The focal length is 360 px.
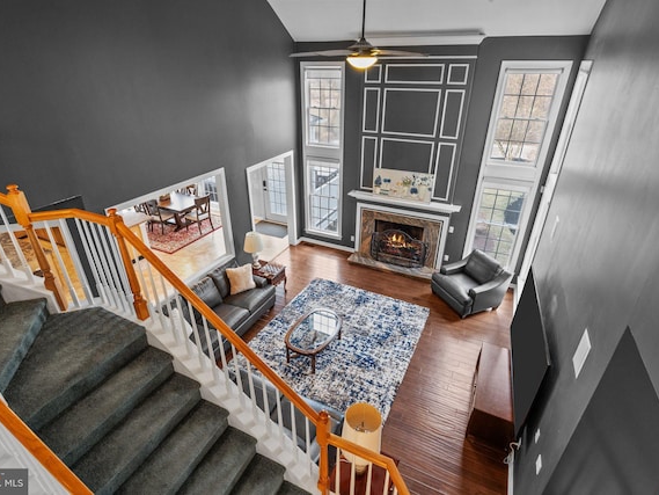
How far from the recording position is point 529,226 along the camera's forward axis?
21.6 ft

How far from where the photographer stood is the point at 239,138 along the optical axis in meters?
6.27

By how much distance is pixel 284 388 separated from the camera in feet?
7.93

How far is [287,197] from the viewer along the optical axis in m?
8.25

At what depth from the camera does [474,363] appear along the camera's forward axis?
535 cm

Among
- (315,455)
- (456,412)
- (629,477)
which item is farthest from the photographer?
(456,412)

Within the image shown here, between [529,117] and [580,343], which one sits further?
[529,117]

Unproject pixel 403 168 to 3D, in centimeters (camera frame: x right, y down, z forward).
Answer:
(144, -154, 715)

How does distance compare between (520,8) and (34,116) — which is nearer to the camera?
(34,116)

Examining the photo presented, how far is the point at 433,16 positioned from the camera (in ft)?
18.5

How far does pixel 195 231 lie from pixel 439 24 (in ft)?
22.3

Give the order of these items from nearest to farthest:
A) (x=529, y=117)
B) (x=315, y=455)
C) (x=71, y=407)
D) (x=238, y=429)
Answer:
(x=71, y=407), (x=238, y=429), (x=315, y=455), (x=529, y=117)

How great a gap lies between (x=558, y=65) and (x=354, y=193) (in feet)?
12.8

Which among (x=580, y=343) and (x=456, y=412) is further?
(x=456, y=412)

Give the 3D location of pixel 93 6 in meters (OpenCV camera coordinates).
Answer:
(-2.52, -2.56, 3.78)

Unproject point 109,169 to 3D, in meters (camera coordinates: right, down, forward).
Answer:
(-2.65, -0.93, 4.28)

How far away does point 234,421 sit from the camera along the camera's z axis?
8.98ft

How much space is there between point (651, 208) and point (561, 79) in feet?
15.7

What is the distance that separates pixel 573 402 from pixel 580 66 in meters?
5.02

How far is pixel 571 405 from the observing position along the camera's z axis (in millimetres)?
2552

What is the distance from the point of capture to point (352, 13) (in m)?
5.89

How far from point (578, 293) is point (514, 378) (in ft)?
4.96

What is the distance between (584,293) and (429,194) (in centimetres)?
448
